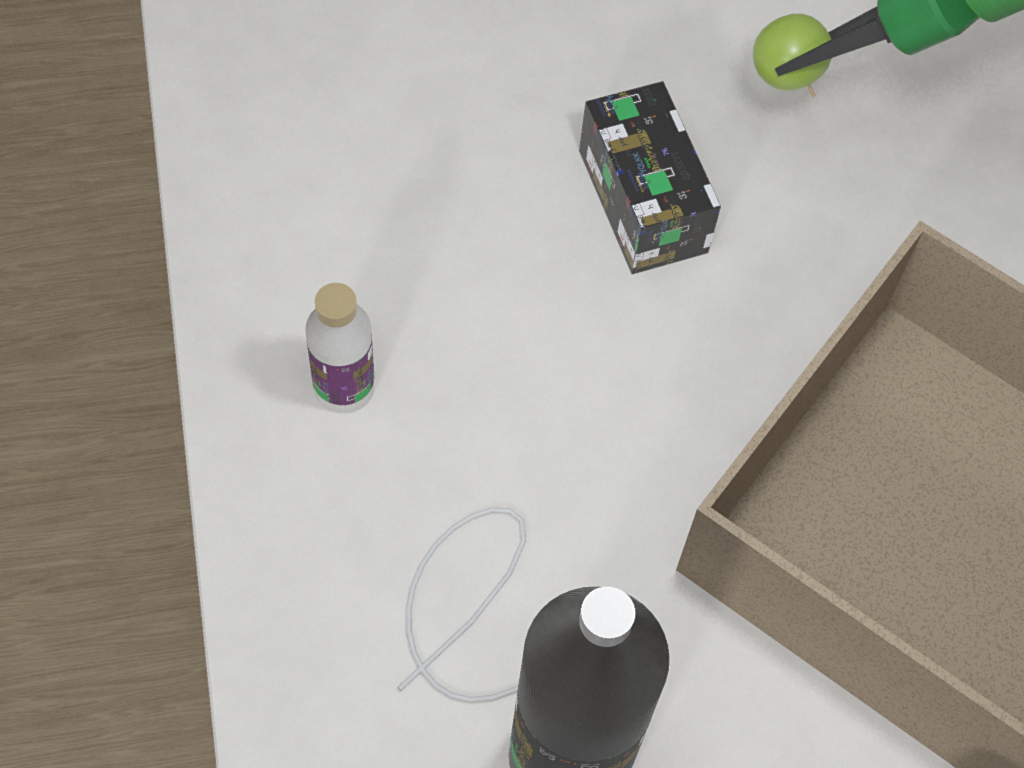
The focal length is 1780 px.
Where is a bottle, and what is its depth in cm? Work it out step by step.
Pixel: (340, 350)
Edges: (308, 351), (372, 344)
Size in the image = √((372 - 308)² + (351 - 344)²) = 64 px
True size ≈ 4.7 cm
Depth = focal length × true size / size in the image = 1780 × 4.7 / 64 = 130.7 cm
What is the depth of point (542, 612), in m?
1.069
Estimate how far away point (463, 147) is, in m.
1.502
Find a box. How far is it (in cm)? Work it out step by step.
Pixel: (648, 177)
Edges: (614, 94), (684, 259)
Size in the image = √((684 - 614)² + (259 - 94)²) = 179 px
True size ≈ 14.5 cm
Depth = focal length × true size / size in the image = 1780 × 14.5 / 179 = 144.2 cm
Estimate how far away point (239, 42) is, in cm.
154.1
